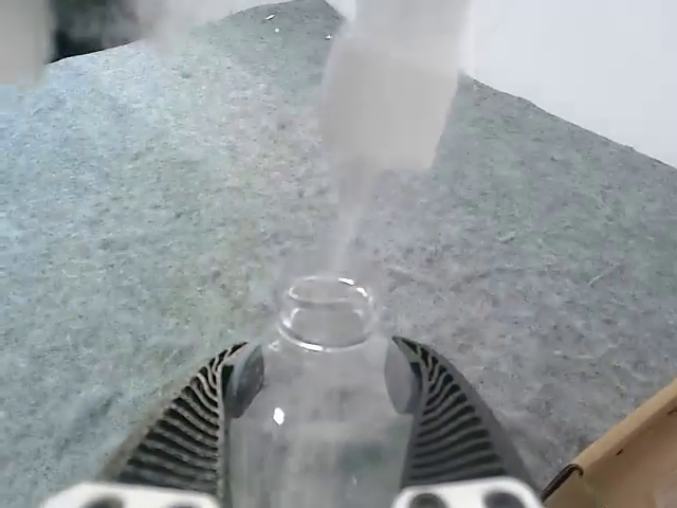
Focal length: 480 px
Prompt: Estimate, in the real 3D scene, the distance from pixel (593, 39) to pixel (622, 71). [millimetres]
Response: 43

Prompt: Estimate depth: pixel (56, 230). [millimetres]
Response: 359

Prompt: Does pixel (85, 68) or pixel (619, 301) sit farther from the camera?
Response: pixel (85, 68)

